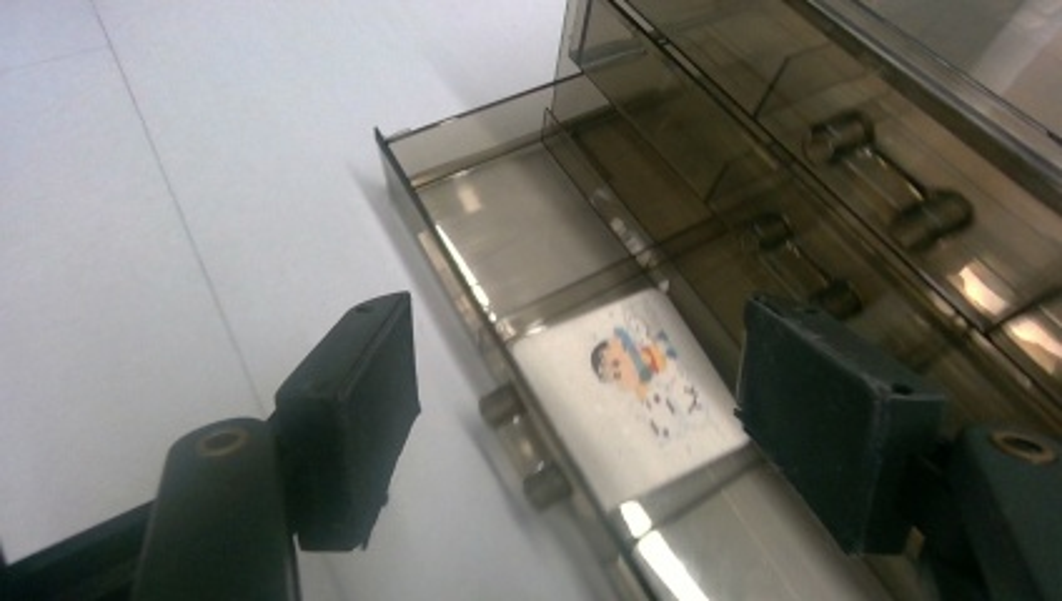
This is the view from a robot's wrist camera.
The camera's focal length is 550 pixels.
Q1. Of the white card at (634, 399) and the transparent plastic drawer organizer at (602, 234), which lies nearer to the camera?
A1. the white card

